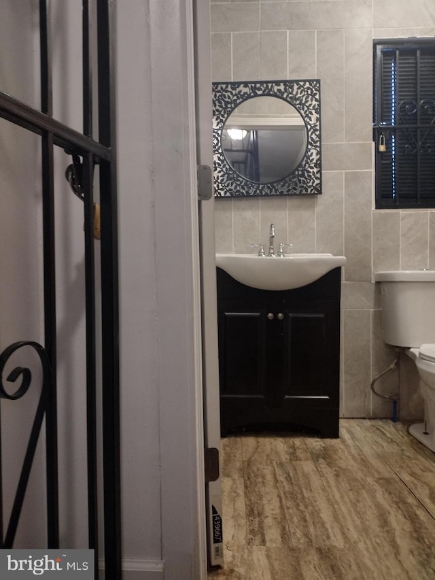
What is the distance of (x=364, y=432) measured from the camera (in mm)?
2229

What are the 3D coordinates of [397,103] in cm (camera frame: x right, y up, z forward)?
(97, 101, 242)

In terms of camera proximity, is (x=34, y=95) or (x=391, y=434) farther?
(x=391, y=434)

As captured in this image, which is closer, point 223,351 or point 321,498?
point 321,498

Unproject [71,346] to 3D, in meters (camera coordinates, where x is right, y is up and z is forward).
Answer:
(-0.33, -0.13, 1.00)

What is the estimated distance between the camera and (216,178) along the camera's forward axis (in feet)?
8.01

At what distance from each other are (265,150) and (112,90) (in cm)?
161

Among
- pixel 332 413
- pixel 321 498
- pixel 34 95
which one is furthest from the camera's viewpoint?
pixel 332 413

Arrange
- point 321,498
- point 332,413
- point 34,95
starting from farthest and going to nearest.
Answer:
point 332,413 > point 321,498 > point 34,95

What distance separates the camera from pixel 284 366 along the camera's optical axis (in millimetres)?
2143

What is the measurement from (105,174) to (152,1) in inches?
16.1

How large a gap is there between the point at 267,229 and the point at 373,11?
1.26 metres

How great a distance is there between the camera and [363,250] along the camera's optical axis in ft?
7.98

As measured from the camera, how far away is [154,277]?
3.31ft

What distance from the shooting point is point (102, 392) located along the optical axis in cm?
95

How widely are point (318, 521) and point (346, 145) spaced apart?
6.05ft

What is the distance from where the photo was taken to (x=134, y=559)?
1028 millimetres

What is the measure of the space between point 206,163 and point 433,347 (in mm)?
1480

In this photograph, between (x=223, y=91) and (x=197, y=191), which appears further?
(x=223, y=91)

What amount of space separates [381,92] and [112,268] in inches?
83.1

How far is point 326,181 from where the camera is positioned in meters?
2.42

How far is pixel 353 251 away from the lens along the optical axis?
244cm

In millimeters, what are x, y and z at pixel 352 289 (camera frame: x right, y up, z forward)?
(738, 4, 2445)
